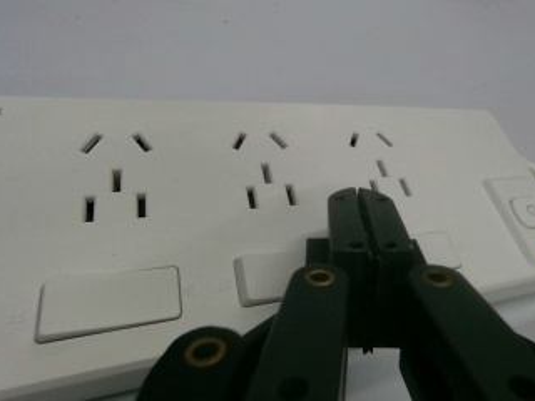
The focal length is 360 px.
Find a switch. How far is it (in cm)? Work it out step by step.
Position in the image: (94, 303)
Endpoints: (101, 273), (111, 329)
Apparent size = √((111 - 101)² + (329 - 273)²) = 57 px
Actual size ≈ 1.4 cm
Distance = focal length · actual size / apparent size = 360 · 1.4 / 57 = 8.8 cm
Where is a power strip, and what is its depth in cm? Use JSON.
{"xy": [146, 204], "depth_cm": 10.2}
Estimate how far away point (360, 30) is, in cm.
23.8
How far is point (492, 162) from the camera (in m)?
0.157
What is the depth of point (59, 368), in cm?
7.6
